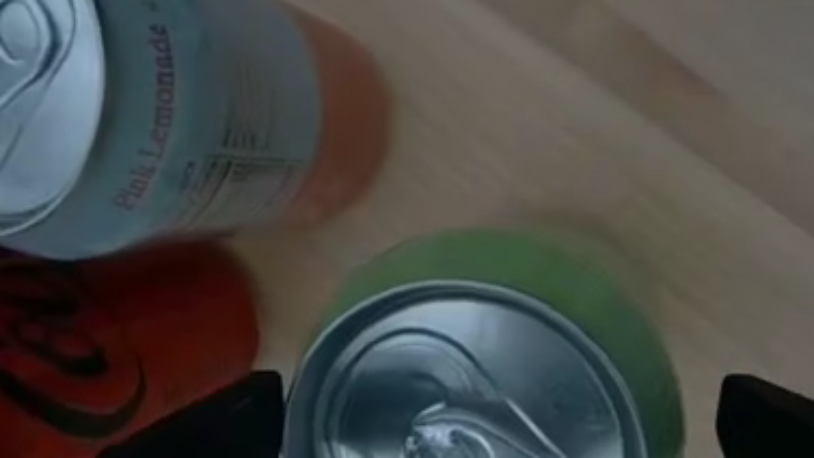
### Compared to the green can near column 486, row 422, is the white-topped can near column 83, row 78 more to the left or to the right in this photo?
A: left
B: right
A

### Compared with the green can near column 486, row 422, is the white-topped can near column 83, row 78 down or up in the picture?
A: up
B: down
A

### If the gripper moves 3 cm forward, will its fingertips overshoot the white-topped can near column 83, row 78?
A: Yes
B: No
A

